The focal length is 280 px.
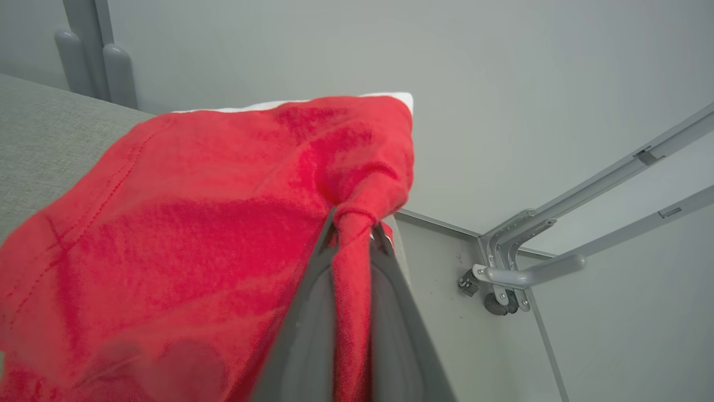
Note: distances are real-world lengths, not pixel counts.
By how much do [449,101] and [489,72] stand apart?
0.09m

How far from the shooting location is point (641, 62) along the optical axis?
0.49 m

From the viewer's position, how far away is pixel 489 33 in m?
0.45

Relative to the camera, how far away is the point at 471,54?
1.566 feet

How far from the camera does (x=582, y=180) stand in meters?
0.78

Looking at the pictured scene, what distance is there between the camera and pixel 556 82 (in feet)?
1.73

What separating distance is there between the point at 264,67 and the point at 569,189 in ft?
2.93

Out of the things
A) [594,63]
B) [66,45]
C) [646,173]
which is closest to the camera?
[66,45]

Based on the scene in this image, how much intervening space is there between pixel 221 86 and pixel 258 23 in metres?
0.14

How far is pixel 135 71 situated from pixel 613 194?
113.9cm

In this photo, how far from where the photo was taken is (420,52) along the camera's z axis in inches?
18.48

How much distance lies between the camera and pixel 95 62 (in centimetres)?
45.0

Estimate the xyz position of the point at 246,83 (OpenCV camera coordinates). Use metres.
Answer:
(-0.197, -0.205, 0.499)

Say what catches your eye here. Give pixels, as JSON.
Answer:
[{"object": "grey woven-covered bench", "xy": [38, 128]}]

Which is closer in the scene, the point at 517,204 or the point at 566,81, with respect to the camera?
the point at 566,81

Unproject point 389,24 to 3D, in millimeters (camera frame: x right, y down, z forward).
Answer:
(54, -271, 432)

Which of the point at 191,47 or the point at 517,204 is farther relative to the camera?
the point at 517,204

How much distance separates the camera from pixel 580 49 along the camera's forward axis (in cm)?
47.6
